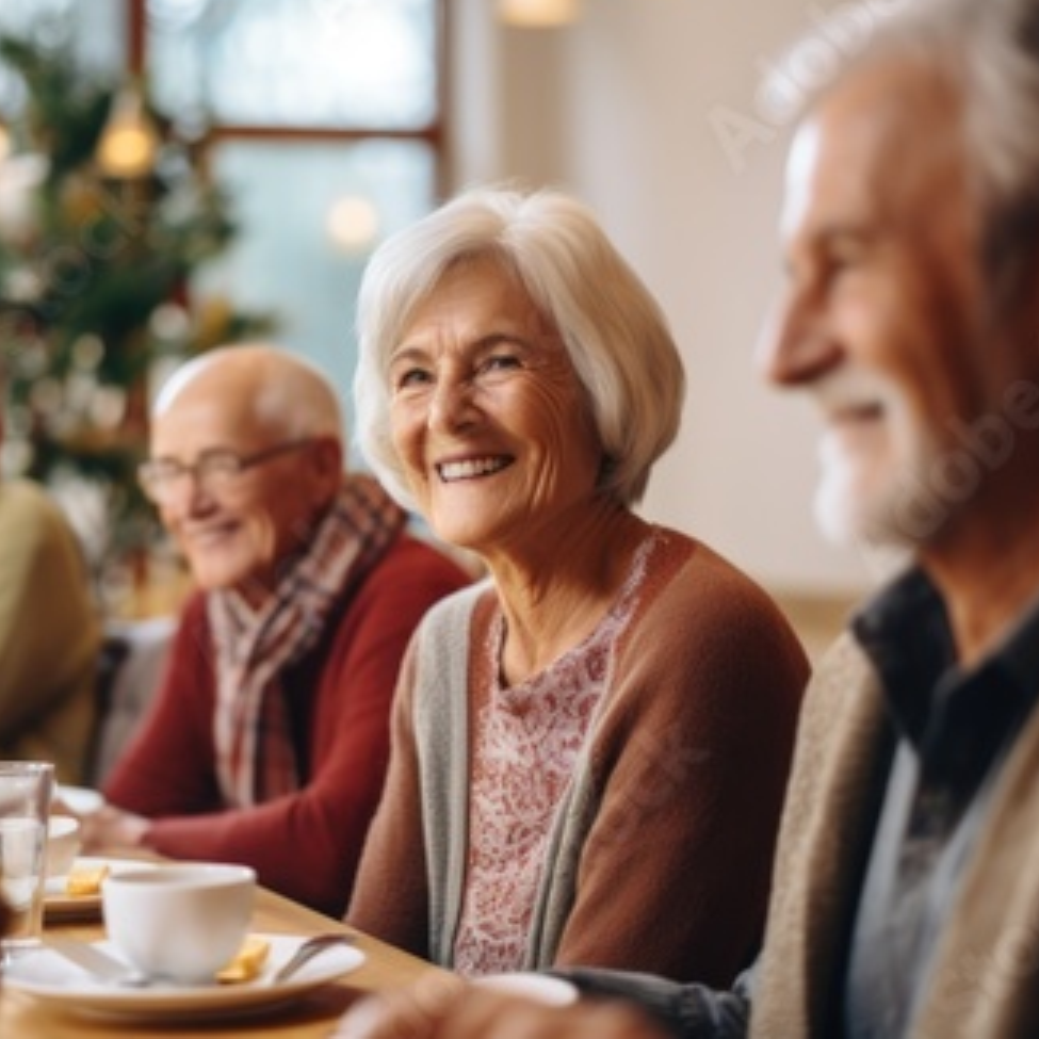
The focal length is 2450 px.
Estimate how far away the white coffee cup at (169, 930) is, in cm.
186.0
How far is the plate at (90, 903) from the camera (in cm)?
233.8
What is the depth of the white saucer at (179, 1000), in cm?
186.0
